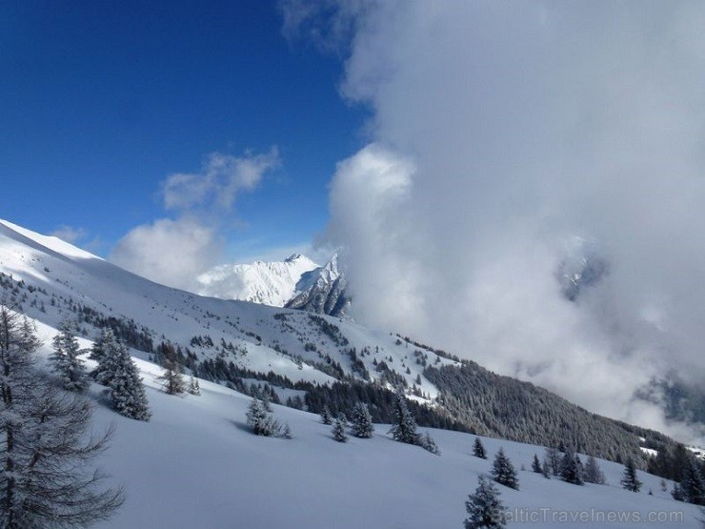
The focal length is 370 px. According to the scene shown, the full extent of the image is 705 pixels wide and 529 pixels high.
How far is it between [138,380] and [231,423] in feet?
38.8

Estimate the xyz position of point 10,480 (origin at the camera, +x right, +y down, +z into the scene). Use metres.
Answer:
(-9.77, 6.19, 10.61)

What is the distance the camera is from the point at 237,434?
114 ft

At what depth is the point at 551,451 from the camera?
79.9 meters

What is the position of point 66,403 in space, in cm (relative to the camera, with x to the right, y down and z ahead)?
(-931, 453, 1206)

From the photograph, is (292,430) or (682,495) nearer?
(292,430)

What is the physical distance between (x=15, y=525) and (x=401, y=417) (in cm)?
4983

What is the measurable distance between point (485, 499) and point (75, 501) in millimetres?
18447

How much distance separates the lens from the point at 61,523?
442 inches

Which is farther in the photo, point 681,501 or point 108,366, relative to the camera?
point 681,501

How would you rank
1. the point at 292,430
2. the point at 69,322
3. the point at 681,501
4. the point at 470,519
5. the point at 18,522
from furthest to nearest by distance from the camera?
1. the point at 681,501
2. the point at 292,430
3. the point at 69,322
4. the point at 470,519
5. the point at 18,522

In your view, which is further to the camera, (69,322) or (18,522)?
(69,322)

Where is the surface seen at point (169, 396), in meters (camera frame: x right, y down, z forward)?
(-20.95, 15.13, 42.34)

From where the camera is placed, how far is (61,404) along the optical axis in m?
11.8

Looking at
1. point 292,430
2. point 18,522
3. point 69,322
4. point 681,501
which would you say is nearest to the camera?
point 18,522

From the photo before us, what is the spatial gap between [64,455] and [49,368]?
3046 cm

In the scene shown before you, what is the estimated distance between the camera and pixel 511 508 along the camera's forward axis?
3238 cm

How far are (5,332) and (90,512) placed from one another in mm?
6251

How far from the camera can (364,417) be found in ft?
165

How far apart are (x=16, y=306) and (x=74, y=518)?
35.1 ft

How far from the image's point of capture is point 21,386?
1138 centimetres

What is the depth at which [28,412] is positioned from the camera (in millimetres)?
11242

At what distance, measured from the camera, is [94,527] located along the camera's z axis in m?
15.2
